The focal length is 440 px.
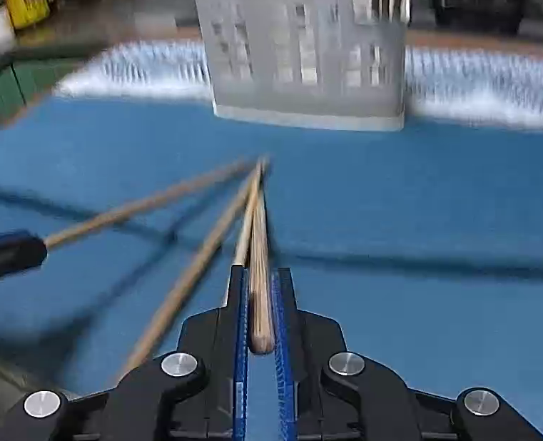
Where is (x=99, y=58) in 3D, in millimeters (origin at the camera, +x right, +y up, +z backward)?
(-260, 240, -596)

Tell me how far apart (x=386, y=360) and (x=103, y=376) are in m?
0.165

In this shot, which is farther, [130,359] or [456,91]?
[456,91]

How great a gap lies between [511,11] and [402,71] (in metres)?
0.580

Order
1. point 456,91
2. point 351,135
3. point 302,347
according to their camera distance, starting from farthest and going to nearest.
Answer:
point 456,91, point 351,135, point 302,347

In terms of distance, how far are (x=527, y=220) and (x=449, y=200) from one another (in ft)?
0.204

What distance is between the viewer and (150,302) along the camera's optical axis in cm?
28.0

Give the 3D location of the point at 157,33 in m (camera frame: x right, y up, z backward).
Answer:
(-0.198, 0.320, -0.694)

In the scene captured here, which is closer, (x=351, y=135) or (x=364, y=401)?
(x=364, y=401)

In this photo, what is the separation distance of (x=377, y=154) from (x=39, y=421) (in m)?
0.341

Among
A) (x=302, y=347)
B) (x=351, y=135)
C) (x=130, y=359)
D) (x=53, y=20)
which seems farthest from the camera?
(x=53, y=20)

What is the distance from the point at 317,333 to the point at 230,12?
13.15 inches

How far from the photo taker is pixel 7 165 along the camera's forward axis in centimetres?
38.7

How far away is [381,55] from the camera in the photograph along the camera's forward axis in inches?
13.64

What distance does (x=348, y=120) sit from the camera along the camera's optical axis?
0.396 metres

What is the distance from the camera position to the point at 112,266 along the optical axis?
12.04 inches

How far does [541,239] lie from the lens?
260 mm

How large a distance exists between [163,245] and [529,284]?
261mm

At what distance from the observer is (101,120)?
1.491 feet

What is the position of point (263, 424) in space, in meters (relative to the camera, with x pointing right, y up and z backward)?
(-0.003, -0.108, -0.215)

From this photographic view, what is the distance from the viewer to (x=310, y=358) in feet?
0.290

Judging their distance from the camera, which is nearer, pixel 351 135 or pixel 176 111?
pixel 351 135

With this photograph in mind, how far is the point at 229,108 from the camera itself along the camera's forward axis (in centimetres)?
43.1
